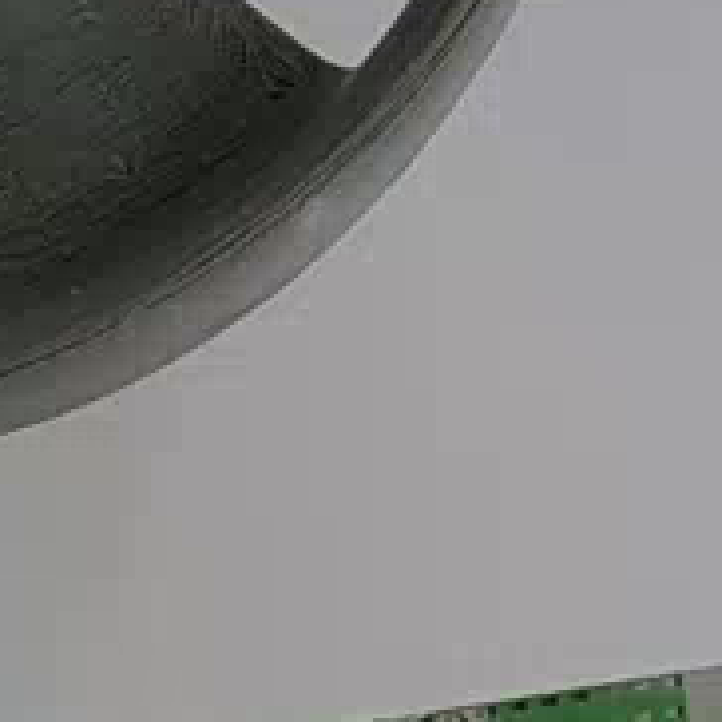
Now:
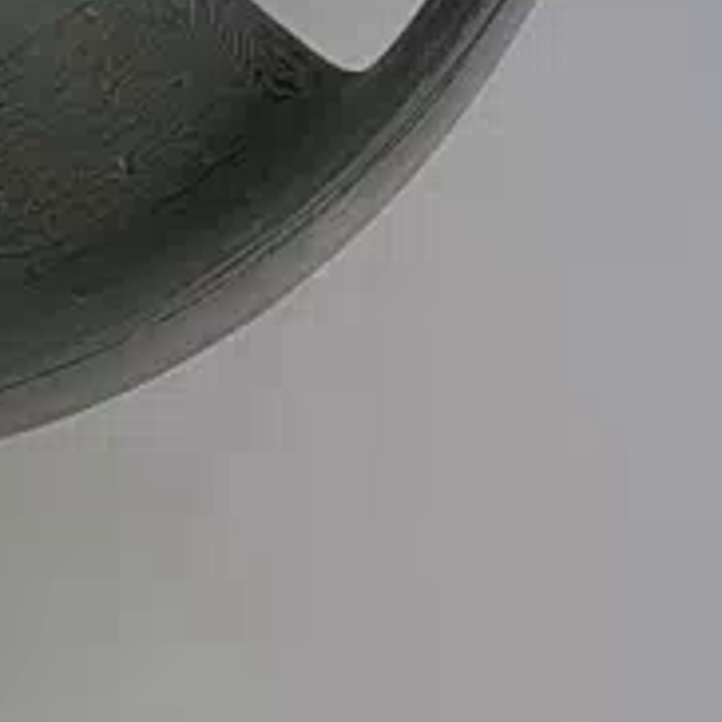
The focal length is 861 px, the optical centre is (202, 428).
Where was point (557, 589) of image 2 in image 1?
[399, 556]
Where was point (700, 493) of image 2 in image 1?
[505, 486]
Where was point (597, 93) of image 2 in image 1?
[435, 187]
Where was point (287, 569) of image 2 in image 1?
[199, 542]
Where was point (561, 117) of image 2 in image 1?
[408, 204]
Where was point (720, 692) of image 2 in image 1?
[517, 630]
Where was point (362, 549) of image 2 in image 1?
[256, 527]
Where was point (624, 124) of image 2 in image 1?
[455, 211]
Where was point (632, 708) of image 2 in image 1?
[453, 642]
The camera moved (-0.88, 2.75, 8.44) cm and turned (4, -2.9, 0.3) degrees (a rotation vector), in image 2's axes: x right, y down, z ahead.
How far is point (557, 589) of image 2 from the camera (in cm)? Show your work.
Match in image 1: (399, 556)
Lens distortion: small
With the camera's turn undone = (399, 556) rotated by (-4, 2.9, -0.3) degrees = (449, 619)
Parallax in x = 449 - 557 = -108 px
Pixels from centre = 449 - 202 = 247 px
Depth = (focal length * move right - pixels from centre * move ahead) / parallax = (861 * (-0.88) - 247 * 8.44) / (-108) = (-757.68 - 2084.68) / (-108) = -2842.36 / (-108) = 26.3 cm
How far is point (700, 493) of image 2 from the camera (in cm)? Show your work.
Match in image 1: (505, 486)
Lens distortion: small
With the camera's turn undone = (505, 486) rotated by (-4, 2.9, -0.3) degrees = (558, 547)
Parallax in x = 558 - 700 = -142 px
Pixels from centre = 558 - 202 = 356 px
Depth = (focal length * move right - pixels from centre * move ahead) / parallax = (861 * (-0.88) - 356 * 8.44) / (-142) = (-757.68 - 3004.64) / (-142) = -3762.32 / (-142) = 26.5 cm
